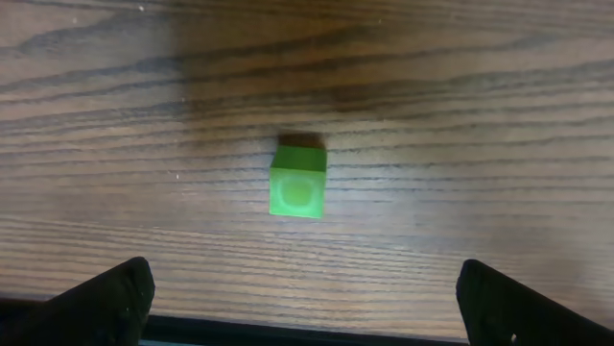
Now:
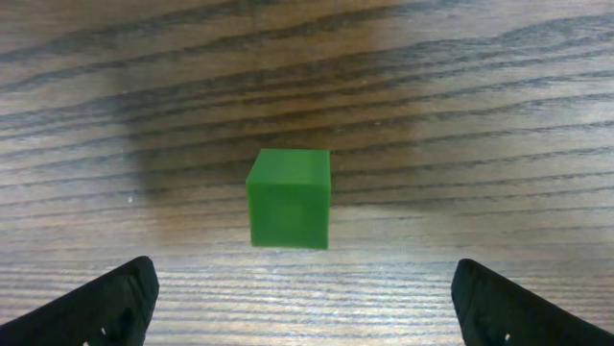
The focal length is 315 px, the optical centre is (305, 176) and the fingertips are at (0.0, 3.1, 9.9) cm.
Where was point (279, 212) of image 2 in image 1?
[290, 191]
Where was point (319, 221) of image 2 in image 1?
[317, 199]
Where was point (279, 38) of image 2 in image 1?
[296, 72]
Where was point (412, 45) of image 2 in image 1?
[385, 82]
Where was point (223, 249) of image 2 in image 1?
[243, 217]
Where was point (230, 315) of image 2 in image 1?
[243, 269]
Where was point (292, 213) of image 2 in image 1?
[298, 193]
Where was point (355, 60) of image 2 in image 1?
[348, 89]
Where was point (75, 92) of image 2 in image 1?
[148, 98]
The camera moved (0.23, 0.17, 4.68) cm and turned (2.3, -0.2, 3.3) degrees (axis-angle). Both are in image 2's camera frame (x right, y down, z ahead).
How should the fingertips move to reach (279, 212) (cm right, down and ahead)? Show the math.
In image 1: (290, 191)
Lens distortion: small
Without the rotation = (290, 191) rotated by (-2.3, 0.2, -3.3) degrees = (292, 205)
Disparity in x = 292 - 279 = 13 px
Pixels from centre = 292 - 305 = -13 px
Depth = (focal length * move right - pixels from centre * move ahead) / disparity = (315 * 0.23 - (-13) * 4.68) / 13 = (72.45 - (-60.84)) / 13 = 133.29 / 13 = 10.3 cm
Right of the camera = (x - centre x) * depth / focal length = (279 - 305) * 10.3 / 315 = -0.9 cm
Down from the camera = (y - centre y) * depth / focal length = (212 - 176) * 10.3 / 315 = 1.2 cm
From the fingertips = (right, down, depth) - fingertips = (-0.9, 1.2, 10.3) - (0.0, 3.1, 9.9) = (-0.9, -1.9, 0.4) cm
Between the fingers? maybe
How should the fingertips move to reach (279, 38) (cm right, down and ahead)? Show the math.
In image 1: (296, 72)
Lens distortion: small
Without the rotation = (296, 72) rotated by (-2.3, 0.2, -3.3) degrees = (292, 86)
Disparity in y = 86 - 38 = 48 px
Pixels from centre = 86 - 176 = -90 px
Depth = (focal length * move down - pixels from centre * move ahead) / disparity = (315 * 0.17 - (-90) * 4.68) / 48 = (53.55 - (-421.2)) / 48 = 474.75 / 48 = 9.9 cm
Right of the camera = (x - centre x) * depth / focal length = (279 - 305) * 9.9 / 315 = -0.8 cm
Down from the camera = (y - centre y) * depth / focal length = (38 - 176) * 9.9 / 315 = -4.3 cm
From the fingertips = (right, down, depth) - fingertips = (-0.8, -4.3, 9.9) - (0.0, 3.1, 9.9) = (-0.8, -7.4, 0.0) cm
Between the fingers? no
